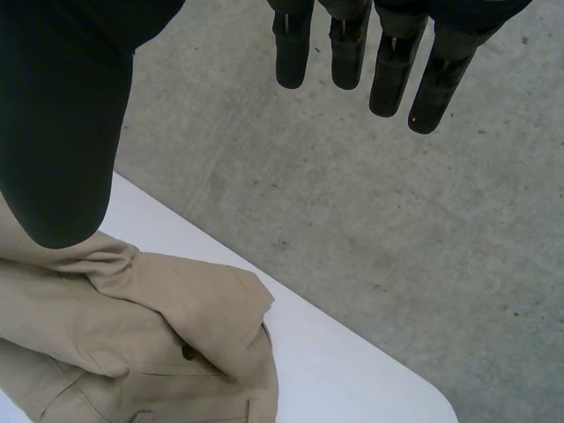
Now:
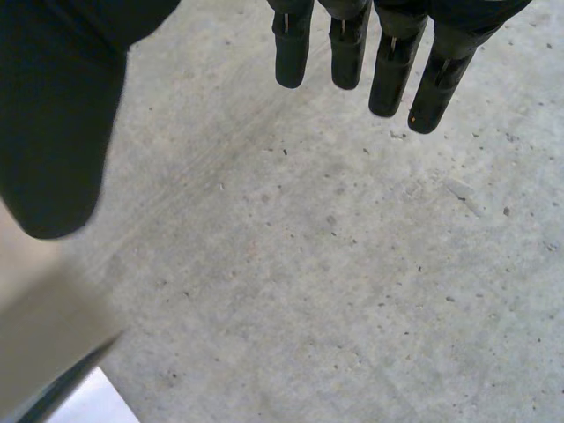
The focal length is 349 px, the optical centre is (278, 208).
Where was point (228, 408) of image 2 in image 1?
[328, 253]
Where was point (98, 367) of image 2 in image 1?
[230, 251]
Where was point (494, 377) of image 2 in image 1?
[526, 182]
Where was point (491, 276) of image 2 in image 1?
[515, 102]
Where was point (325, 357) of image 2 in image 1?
[389, 201]
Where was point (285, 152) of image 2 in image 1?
[318, 50]
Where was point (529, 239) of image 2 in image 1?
[549, 59]
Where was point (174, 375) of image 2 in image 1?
[283, 243]
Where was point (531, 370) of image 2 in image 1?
[557, 168]
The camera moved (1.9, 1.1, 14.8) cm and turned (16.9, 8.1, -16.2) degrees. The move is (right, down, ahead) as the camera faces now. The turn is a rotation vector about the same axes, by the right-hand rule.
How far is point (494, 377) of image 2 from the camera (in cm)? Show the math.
Same point in image 1: (526, 182)
Lens distortion: small
Without the rotation = (526, 182) rotated by (-16.9, -8.1, 16.2) degrees = (452, 345)
Disparity in x = 452 − 494 = -42 px
Pixels from centre = 452 − 278 = 174 px
Depth = (focal length × move right − pixels from centre × move ahead) / disparity = (349 × 1.9 − 174 × 14.8) / (-42) = (663.1 − 2575.2) / (-42) = -1912.1 / (-42) = 45.5 cm
